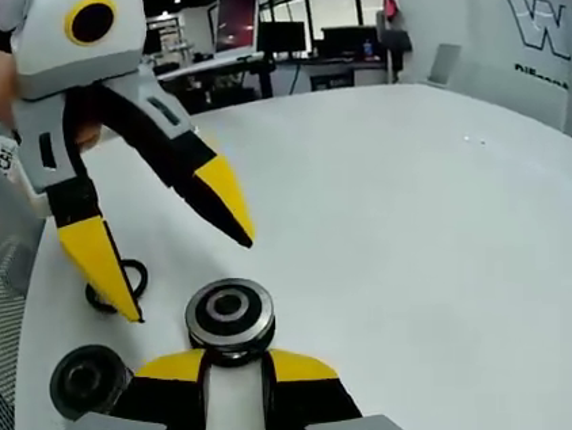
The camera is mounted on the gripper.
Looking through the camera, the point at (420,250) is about 18.5 cm away.
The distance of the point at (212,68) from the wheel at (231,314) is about 64.7 cm.
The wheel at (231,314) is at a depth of 12.2 cm.
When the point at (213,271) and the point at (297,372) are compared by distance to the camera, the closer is the point at (297,372).
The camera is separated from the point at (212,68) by 61.1 cm.
